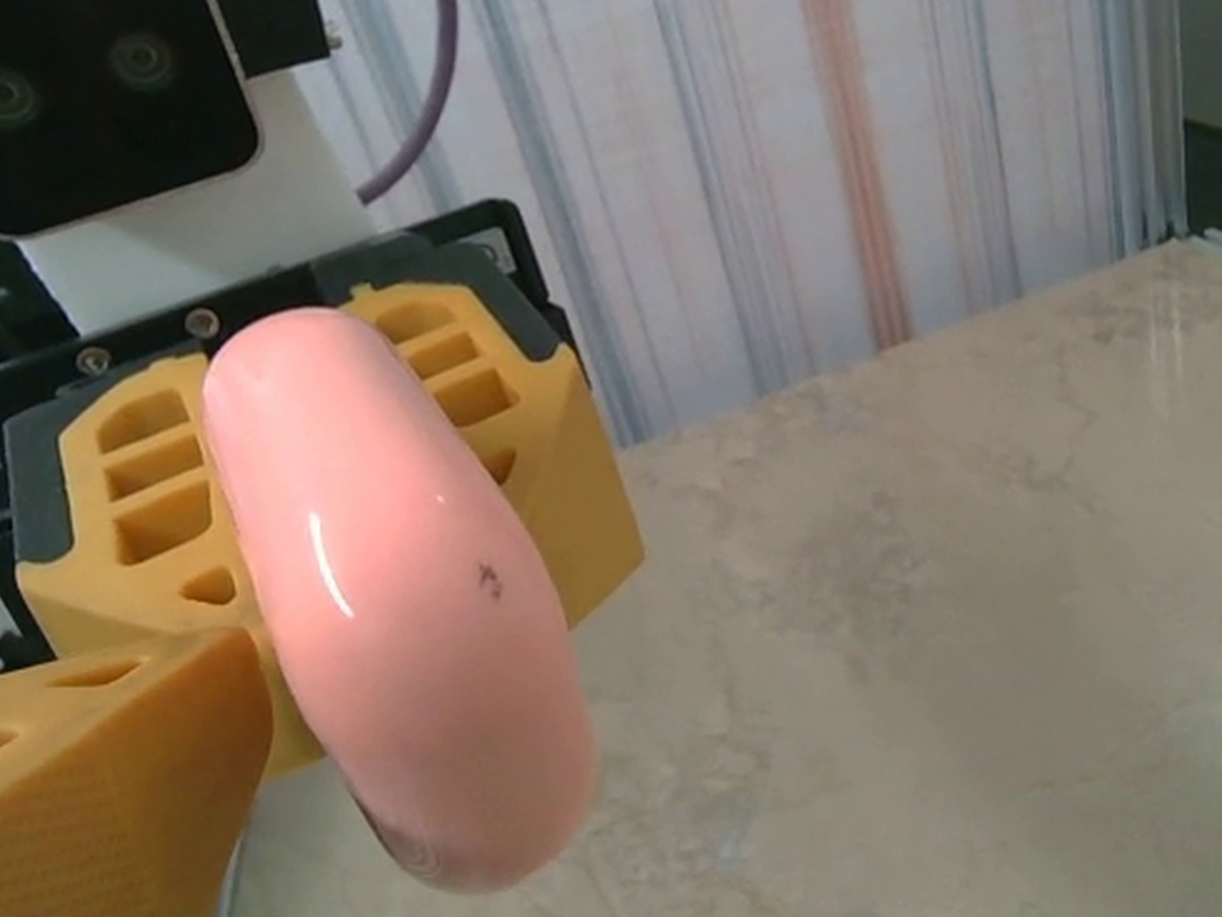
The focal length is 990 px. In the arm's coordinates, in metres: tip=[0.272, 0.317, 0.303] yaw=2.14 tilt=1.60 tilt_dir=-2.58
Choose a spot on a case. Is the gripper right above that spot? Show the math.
Case: at (401, 608)
Going straight down, the gripper lands: below the picture
Offset right in the picture ≈ -0.027 m
Offset up in the picture ≈ -0.007 m, ignoring height (the point only appears above the landing spot because of the viewpoint)
Picture right, in the arm's axes = (cos(yaw), sin(yaw)) = (cos(2.14), sin(2.14)) = (-0.539, 0.842)
Picture up, in the arm's axes = (-sin(yaw), cos(yaw)) = (-0.842, -0.539)
Move = offset right × picture right + offset up × picture up = -0.027 × (-0.539, 0.842) + (-0.007) × (-0.842, -0.539) = (0.020, -0.019) m
New position = tip + move = (0.272, 0.317) + (0.020, -0.019) = (0.292, 0.298) m
Distance to move = √(0.020² + (-0.019)²) = 0.028 m
Lined up (within 0.02 m)? 0.028 ≥ 0.02, so no
